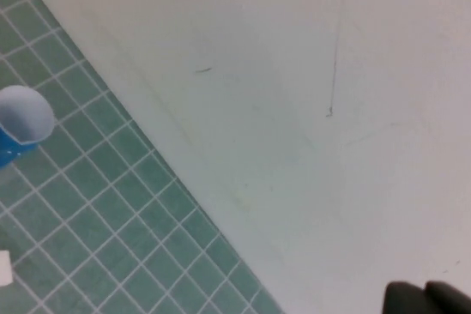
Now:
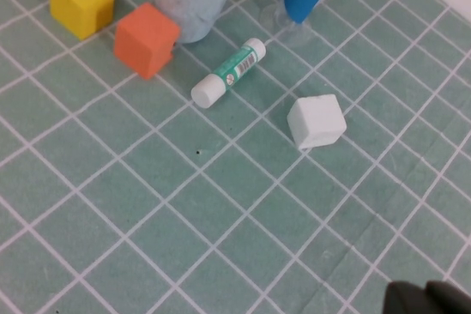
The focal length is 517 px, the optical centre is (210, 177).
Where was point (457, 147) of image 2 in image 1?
[119, 283]
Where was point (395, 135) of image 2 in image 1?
[67, 275]
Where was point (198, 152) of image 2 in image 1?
out of view
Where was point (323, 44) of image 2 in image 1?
[24, 184]
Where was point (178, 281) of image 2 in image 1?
out of view
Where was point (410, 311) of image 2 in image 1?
on the gripper
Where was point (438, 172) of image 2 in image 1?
[95, 308]
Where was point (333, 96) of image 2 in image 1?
[6, 252]
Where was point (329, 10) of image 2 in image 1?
[39, 149]
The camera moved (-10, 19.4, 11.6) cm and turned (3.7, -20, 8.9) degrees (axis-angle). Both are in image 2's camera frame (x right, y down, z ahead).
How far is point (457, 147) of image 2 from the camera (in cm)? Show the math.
Same point in image 1: (119, 283)
Lens distortion: small
Corrected for the turn = (119, 283) rotated by (-3.7, 20, -8.9) degrees = (321, 318)
Parallax in y = 318 - 147 = 171 px
Pixels from centre = 318 - 177 = 141 px
Depth = (focal length * move down - pixels from centre * move ahead) / parallax = (517 * 19.4 - 141 * 11.6) / 171 = (10029.8 - 1635.6) / 171 = 8394.2 / 171 = 49.1 cm
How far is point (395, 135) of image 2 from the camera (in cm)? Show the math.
Same point in image 1: (67, 275)
Lens distortion: small
Corrected for the turn = (67, 275) rotated by (-3.7, 20, -8.9) degrees = (269, 314)
Parallax in y = 314 - 135 = 179 px
Pixels from centre = 314 - 177 = 137 px
Depth = (focal length * move down - pixels from centre * move ahead) / parallax = (517 * 19.4 - 137 * 11.6) / 179 = (10029.8 - 1589.2) / 179 = 8440.6 / 179 = 47.2 cm
